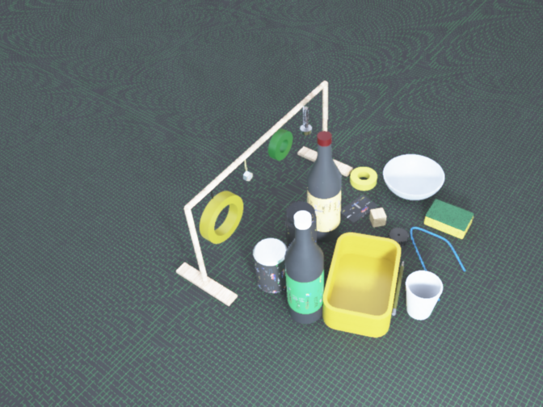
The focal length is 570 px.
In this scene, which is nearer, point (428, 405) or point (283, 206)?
point (428, 405)

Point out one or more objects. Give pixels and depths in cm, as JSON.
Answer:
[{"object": "can", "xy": [270, 265], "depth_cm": 119.9}, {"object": "pen", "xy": [397, 290], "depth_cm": 125.4}, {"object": "bowl", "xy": [413, 177], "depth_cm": 149.2}, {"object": "bin", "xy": [361, 284], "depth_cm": 127.5}]

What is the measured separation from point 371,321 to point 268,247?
0.864 ft

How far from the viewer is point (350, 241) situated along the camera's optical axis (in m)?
1.30

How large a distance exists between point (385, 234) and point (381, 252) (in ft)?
0.27

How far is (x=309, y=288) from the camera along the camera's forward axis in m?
1.13

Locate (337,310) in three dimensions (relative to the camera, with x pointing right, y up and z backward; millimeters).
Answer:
(134, -217, -1157)

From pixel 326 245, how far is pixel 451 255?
28.8 centimetres

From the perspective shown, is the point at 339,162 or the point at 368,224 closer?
the point at 368,224

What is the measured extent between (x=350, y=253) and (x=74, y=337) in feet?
2.11

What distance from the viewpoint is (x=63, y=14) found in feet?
7.33

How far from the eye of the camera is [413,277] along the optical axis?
1.19m

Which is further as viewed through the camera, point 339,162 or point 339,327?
point 339,162

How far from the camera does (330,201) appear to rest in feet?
4.16

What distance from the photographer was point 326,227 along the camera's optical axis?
52.27 inches

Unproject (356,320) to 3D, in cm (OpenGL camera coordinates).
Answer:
(17.3, -23.7, -115.8)

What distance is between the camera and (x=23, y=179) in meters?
1.59

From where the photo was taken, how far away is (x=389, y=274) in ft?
4.23
